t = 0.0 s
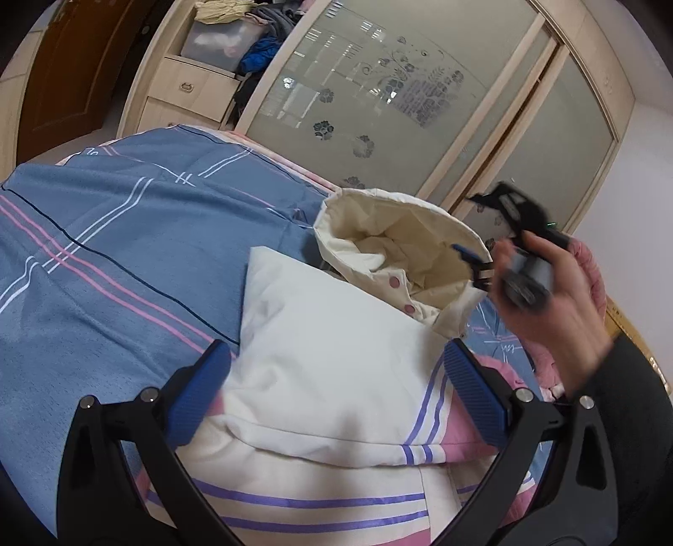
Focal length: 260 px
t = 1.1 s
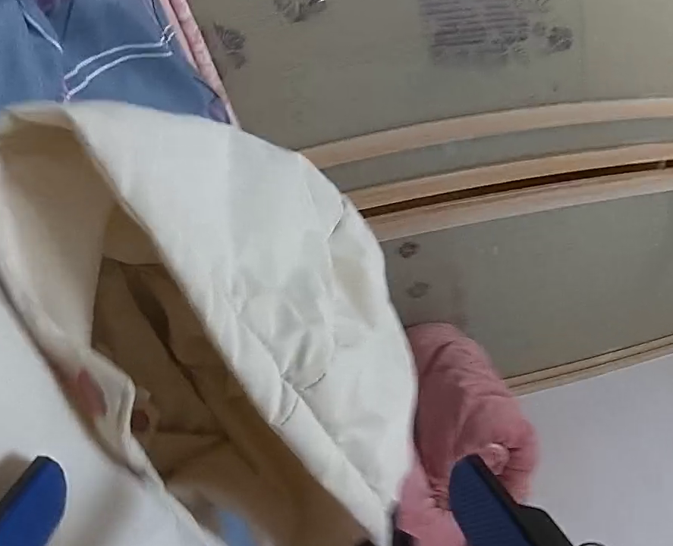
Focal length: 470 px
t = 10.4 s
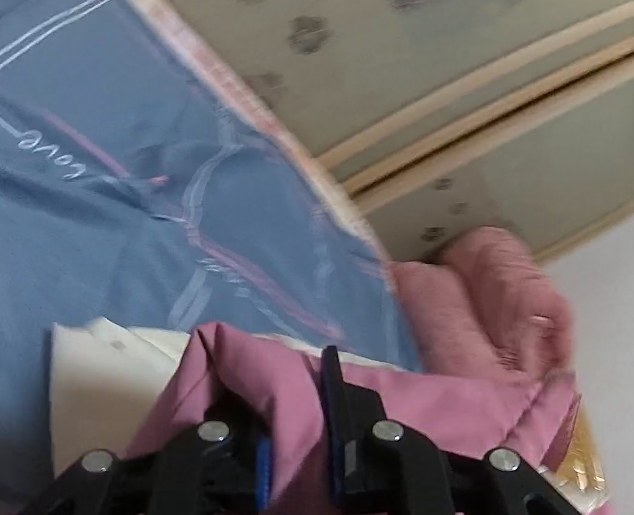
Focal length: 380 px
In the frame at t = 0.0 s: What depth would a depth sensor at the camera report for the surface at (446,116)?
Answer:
I'd estimate 34.2 in.
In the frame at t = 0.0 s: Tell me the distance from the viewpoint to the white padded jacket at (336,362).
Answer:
Depth: 7.9 in.
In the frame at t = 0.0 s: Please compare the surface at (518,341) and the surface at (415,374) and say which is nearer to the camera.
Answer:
the surface at (415,374)
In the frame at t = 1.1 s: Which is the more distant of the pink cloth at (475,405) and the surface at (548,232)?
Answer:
The surface at (548,232) is farther.
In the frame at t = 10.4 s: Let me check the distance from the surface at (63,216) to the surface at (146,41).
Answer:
About 15.9 in, straight-line.
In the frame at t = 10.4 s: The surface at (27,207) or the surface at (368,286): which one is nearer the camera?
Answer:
Closer: the surface at (27,207)
